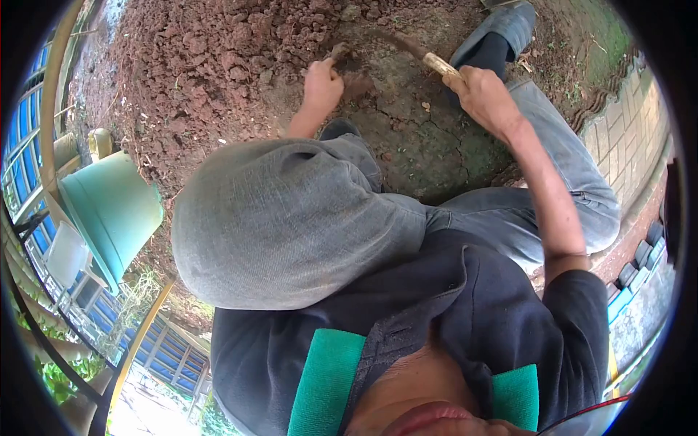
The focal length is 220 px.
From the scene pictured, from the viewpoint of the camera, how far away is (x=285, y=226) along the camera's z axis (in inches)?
4.61

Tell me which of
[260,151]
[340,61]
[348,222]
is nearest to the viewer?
[260,151]

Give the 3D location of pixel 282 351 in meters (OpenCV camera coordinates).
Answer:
(-0.047, 0.109, 0.149)

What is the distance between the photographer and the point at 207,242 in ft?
0.302

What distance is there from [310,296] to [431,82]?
1.421 ft

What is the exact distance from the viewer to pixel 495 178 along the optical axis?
451 mm

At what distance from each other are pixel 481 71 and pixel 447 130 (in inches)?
8.51

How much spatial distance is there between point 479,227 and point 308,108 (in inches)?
13.46

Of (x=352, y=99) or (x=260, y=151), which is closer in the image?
(x=260, y=151)

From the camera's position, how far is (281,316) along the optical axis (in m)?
0.181

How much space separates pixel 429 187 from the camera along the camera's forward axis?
0.493 meters

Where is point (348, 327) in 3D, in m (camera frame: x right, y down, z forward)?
(0.005, 0.080, 0.144)

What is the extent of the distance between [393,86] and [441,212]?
0.261 m

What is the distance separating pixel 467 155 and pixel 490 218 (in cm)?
18.8

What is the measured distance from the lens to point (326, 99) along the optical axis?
13.12 inches

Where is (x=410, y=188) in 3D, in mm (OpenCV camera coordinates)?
(161, -59, 500)

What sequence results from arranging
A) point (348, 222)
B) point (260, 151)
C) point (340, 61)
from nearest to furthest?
point (260, 151)
point (348, 222)
point (340, 61)

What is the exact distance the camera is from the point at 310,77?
33.2 cm

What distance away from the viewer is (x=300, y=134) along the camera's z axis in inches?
13.53

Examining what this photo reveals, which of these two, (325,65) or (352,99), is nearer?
(325,65)

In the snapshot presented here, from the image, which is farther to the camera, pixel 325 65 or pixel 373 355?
pixel 325 65

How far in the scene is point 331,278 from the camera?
0.159 m

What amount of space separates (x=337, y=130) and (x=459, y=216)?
0.279m
